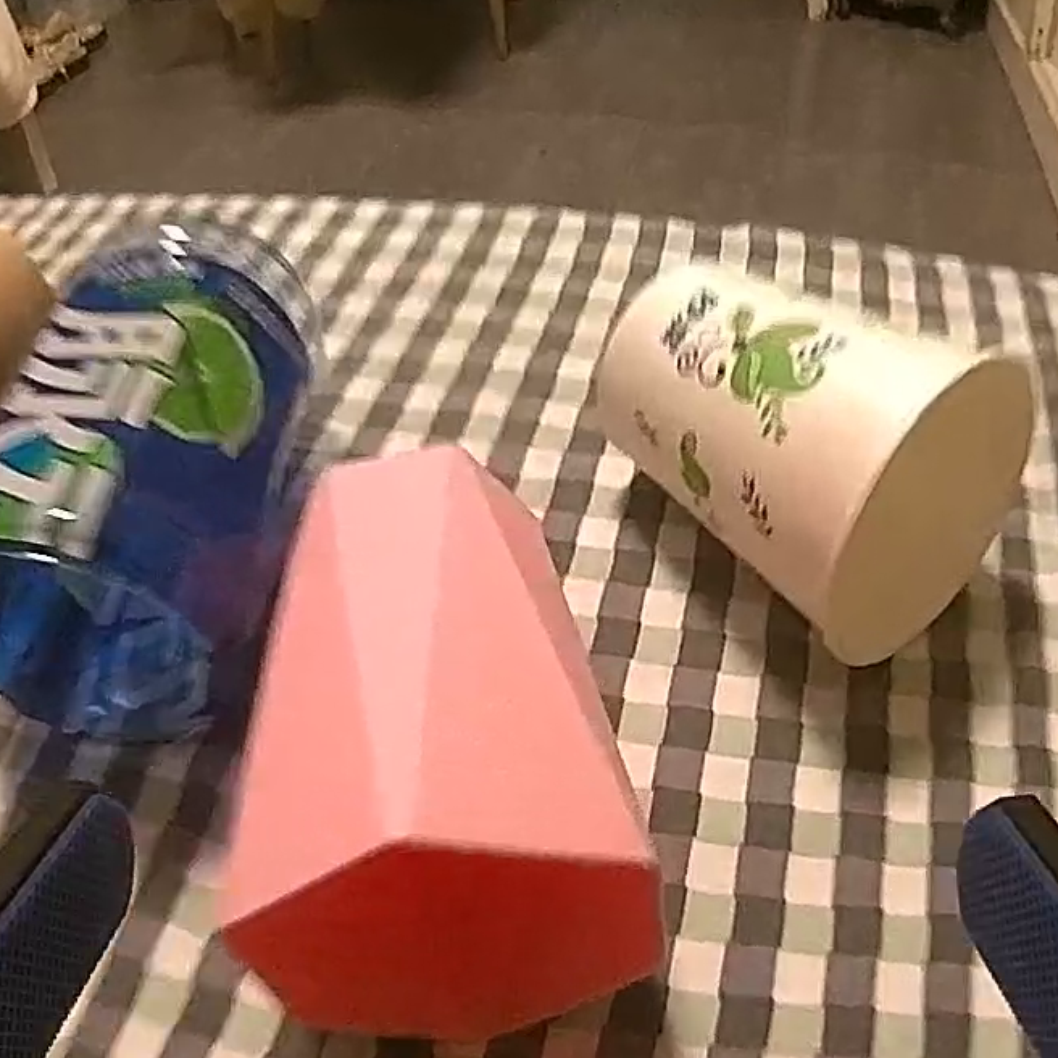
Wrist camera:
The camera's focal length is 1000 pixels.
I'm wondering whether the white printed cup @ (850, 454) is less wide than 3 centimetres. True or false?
False.
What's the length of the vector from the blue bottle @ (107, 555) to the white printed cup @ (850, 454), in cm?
It's about 13.2 centimetres.
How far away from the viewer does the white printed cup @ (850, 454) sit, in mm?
Around 173 millimetres.
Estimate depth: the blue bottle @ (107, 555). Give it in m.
The depth is 0.160 metres.
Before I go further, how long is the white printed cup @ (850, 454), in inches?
close to 3.8 inches
